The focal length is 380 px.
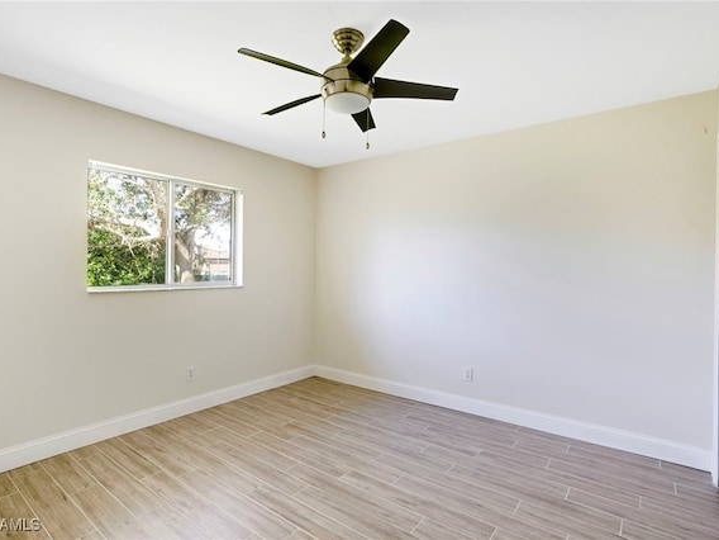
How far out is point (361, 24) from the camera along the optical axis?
1922mm

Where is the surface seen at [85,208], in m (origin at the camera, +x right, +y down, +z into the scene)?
(-2.04, -0.46, 2.83)

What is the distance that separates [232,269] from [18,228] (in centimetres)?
177

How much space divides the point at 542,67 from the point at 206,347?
138 inches

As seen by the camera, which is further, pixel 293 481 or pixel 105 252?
pixel 105 252

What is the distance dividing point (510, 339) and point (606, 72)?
2.09 meters

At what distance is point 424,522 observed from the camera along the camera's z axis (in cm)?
204

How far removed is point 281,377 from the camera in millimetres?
4371

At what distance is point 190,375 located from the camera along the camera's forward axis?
3.53 metres

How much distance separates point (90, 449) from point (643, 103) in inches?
187

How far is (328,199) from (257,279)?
1.34 m

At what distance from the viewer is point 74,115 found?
2.76 m

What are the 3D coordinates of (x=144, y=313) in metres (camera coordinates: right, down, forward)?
(-1.80, 0.37, 3.20)

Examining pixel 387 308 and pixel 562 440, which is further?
pixel 387 308

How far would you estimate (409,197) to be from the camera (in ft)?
13.1

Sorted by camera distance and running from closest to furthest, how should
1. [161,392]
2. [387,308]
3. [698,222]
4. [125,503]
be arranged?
[125,503] < [698,222] < [161,392] < [387,308]

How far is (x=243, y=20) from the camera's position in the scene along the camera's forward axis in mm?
1901

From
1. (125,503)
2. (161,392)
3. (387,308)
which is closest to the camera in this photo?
(125,503)

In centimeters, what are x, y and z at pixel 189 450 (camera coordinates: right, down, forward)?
(-125, 133, 280)

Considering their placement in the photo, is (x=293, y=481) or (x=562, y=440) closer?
(x=293, y=481)

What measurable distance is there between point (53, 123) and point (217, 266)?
1707 millimetres

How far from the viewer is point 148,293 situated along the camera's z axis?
10.6 ft

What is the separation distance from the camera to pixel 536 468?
2600 millimetres
